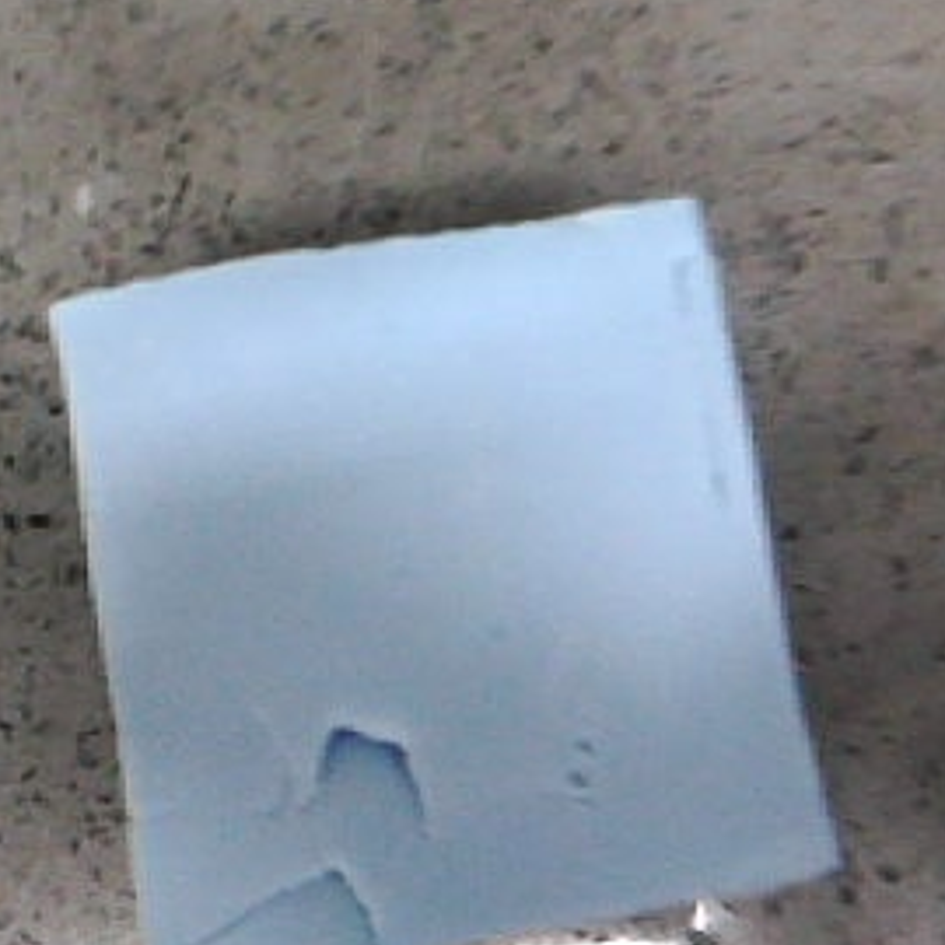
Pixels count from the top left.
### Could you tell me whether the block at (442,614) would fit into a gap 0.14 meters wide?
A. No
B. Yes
B

